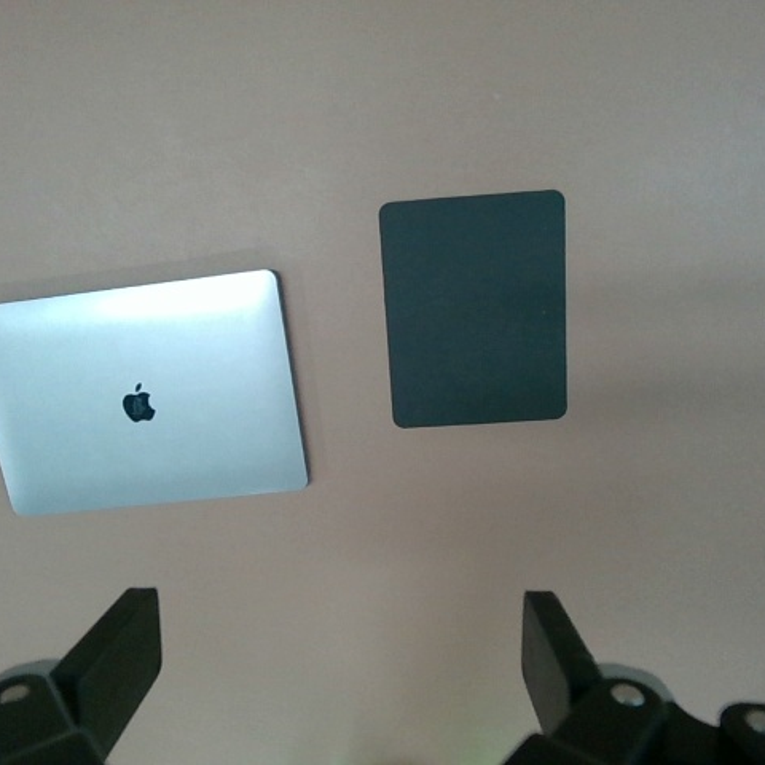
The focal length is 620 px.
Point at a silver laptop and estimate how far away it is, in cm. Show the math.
Position in the image: (145, 394)
Endpoints: (120, 288), (148, 505)
Span in pixels = √((148 - 120)² + (505 - 288)²) = 219 px
Physical span ≈ 21.3 cm
Distance from the camera = focal length · physical span / span in pixels = 620 · 21.3 / 219 = 60.3 cm
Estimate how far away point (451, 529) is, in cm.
61.6
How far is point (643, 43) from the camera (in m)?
0.513
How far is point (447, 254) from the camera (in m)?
0.556
